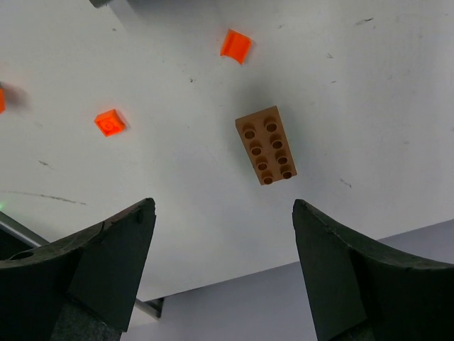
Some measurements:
Q1. What is the depth value of the brown brick?
A. 5 inches
B. 3 inches
C. 8 inches
A1. C.

Q2. For a 0.63 inches opening, is the brown brick narrow enough?
A. No
B. Yes
A2. A.

